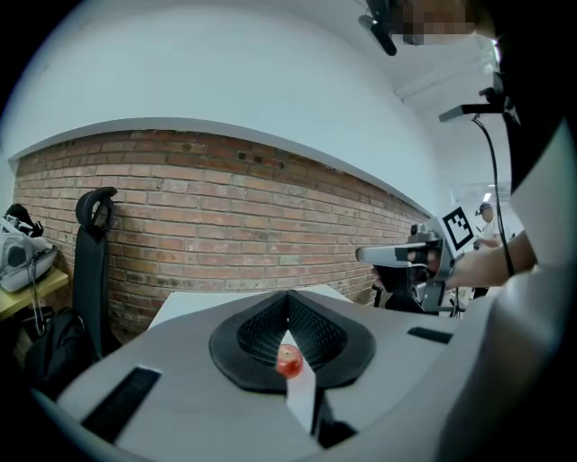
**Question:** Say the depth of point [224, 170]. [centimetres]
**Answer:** About 52.9 cm.

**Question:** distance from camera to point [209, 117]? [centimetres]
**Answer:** About 35.8 cm.

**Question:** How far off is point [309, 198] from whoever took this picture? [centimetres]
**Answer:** About 70.3 cm.

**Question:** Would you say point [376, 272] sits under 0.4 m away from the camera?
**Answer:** Yes.

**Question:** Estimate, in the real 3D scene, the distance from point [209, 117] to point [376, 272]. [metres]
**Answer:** About 0.644 m.

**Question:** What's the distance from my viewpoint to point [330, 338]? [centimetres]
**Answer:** About 6.2 cm.

